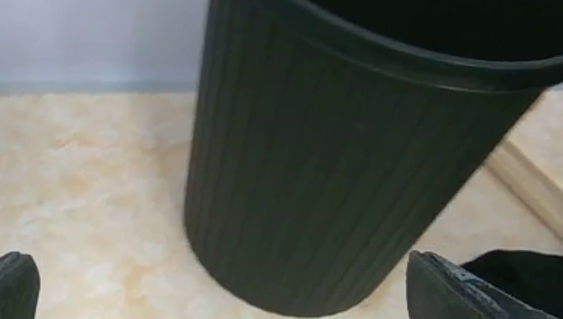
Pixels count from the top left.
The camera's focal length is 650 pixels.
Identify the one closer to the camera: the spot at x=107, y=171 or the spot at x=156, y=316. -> spot at x=156, y=316
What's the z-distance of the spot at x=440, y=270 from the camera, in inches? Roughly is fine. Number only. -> 5
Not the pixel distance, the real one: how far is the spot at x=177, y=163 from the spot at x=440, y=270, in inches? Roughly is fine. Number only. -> 19
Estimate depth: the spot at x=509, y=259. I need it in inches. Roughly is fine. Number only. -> 22
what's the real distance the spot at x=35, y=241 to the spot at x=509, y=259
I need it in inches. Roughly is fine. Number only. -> 16
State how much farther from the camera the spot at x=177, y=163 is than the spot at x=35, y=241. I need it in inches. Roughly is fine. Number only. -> 4
